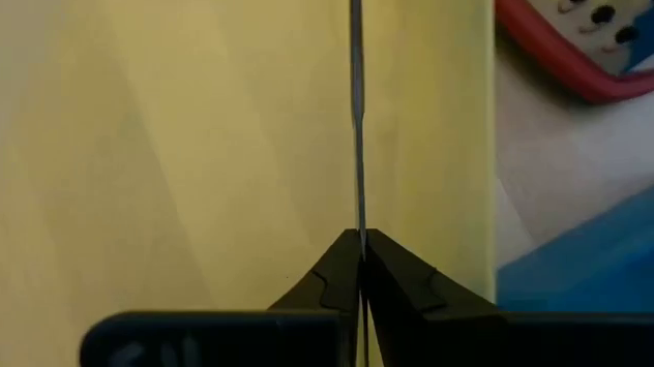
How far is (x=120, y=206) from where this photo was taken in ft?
0.465

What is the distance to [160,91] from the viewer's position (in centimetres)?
15.6

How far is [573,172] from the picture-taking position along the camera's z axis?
6.64 inches

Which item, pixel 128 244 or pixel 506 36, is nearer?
pixel 128 244

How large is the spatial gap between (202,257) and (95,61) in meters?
0.106

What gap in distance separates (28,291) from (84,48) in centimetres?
11.0

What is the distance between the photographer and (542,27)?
0.154 meters

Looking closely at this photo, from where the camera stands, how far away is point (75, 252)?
13.5 centimetres

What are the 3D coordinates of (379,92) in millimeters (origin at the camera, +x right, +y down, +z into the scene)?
(26, -45, 167)

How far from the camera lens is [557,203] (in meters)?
0.163

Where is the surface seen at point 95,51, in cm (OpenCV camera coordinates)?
(-10.9, -6.3, 15.8)

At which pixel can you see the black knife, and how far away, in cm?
(357, 85), 16.6 cm

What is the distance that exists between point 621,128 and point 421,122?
11.4 cm

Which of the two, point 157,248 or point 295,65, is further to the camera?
point 295,65

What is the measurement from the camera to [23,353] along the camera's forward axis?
0.411 ft

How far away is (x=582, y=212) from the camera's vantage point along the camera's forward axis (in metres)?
0.164

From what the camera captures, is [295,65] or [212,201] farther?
[295,65]

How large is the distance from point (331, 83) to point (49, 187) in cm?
13.3
